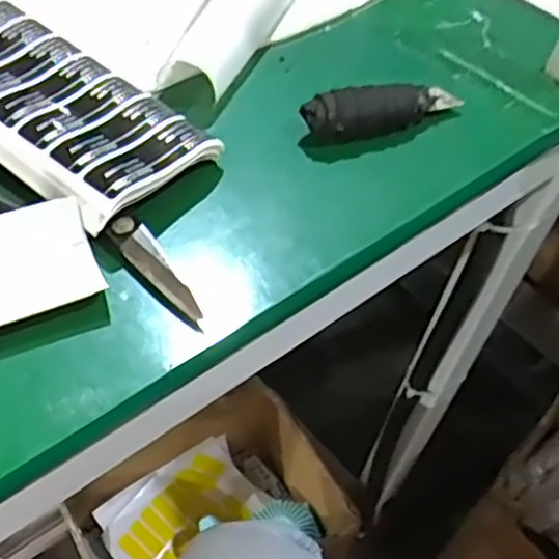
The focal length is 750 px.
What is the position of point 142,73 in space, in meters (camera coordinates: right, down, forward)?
(-0.090, -0.131, 0.487)

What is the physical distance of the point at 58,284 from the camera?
38.2cm

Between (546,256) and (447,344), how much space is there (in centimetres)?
61.8

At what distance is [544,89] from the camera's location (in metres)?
0.514

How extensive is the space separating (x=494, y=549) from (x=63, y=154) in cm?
63.8

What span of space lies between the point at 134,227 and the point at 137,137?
0.188 feet

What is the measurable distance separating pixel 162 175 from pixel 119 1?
190mm

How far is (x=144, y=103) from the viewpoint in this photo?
0.444 meters

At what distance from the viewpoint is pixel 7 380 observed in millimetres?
349

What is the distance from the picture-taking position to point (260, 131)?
46.9 centimetres

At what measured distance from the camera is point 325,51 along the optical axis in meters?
0.528

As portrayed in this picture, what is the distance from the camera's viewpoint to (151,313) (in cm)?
37.5

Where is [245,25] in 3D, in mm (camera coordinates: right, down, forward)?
(-26, -162, 507)

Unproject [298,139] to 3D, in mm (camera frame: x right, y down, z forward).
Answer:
(7, -82, 466)

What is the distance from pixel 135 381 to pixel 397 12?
347 mm

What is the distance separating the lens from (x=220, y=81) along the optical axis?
0.484 meters

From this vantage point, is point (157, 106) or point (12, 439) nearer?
point (12, 439)

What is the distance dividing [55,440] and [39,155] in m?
0.164

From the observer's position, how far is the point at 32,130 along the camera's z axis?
0.415 meters
